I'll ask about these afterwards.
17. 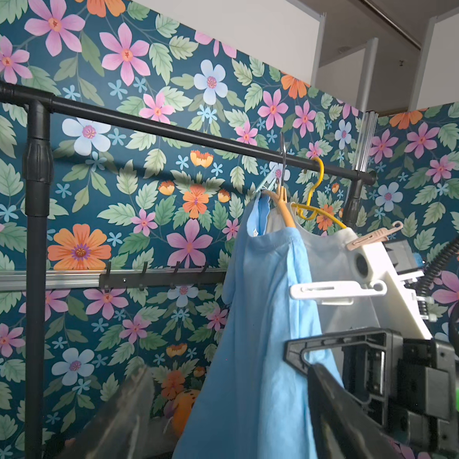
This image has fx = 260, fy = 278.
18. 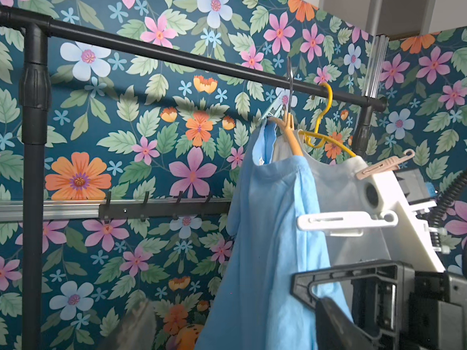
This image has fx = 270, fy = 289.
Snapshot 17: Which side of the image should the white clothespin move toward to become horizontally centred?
Left.
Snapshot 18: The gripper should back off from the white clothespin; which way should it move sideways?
Left.
